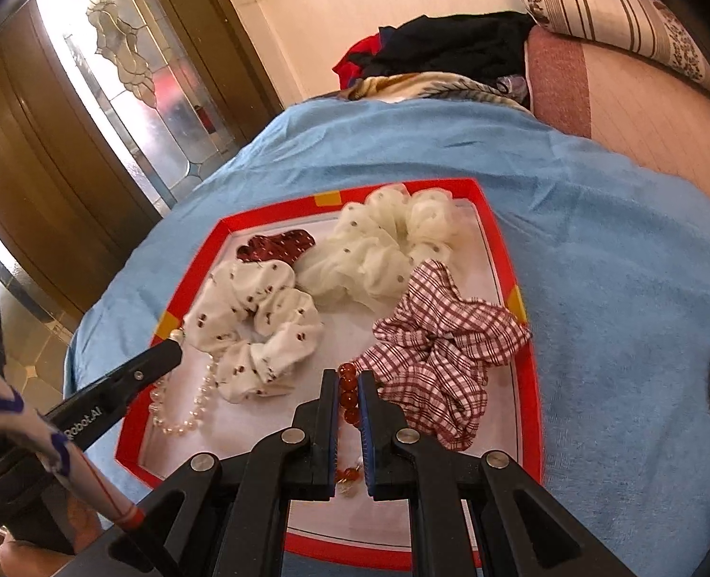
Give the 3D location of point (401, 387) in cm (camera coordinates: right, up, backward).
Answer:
(2.2, -4.5, -12.8)

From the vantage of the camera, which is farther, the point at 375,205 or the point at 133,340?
the point at 133,340

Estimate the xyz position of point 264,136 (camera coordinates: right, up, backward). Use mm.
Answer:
(-183, 320, -528)

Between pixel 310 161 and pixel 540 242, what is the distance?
32.9 cm

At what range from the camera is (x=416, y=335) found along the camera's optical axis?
13.8 centimetres

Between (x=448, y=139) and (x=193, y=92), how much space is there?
82.6cm

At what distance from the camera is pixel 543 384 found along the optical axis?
0.134 meters

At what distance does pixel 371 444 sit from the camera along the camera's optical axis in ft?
0.251

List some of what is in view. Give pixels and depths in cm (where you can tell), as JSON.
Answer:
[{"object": "plaid scrunchie", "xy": [444, 349], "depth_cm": 13.3}, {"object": "red bead bracelet", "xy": [348, 392]}, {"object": "red-rimmed tray", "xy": [487, 215], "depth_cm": 19.8}]

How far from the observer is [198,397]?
0.579 feet

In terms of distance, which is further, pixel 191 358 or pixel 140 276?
pixel 140 276

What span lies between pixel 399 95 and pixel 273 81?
0.667 meters

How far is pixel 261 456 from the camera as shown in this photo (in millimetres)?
65

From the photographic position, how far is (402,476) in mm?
65

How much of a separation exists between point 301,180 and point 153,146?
0.656 metres

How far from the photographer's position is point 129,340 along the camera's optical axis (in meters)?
0.255

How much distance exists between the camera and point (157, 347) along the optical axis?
144 mm

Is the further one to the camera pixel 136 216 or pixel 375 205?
pixel 136 216
